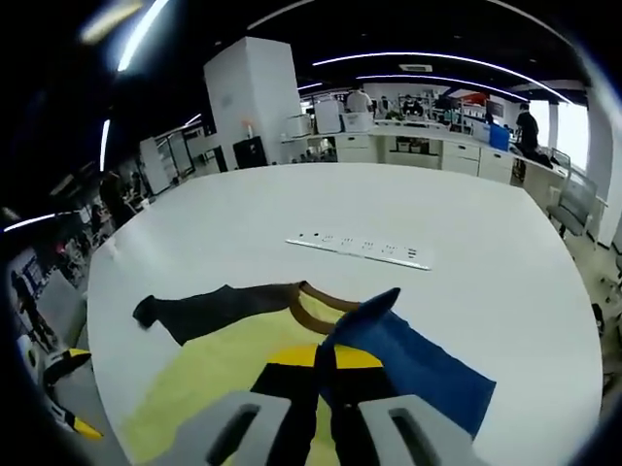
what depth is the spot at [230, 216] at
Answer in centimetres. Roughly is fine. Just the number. 61
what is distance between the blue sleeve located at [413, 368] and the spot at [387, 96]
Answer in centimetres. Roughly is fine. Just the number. 674
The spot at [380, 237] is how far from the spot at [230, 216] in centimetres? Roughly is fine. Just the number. 47
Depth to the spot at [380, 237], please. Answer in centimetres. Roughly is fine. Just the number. 41
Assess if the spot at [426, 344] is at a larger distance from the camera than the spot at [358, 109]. nope
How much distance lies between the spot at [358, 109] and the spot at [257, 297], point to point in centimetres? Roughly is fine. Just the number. 431
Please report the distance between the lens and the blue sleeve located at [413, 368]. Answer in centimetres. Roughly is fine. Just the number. 19
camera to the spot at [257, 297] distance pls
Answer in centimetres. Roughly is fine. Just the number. 32
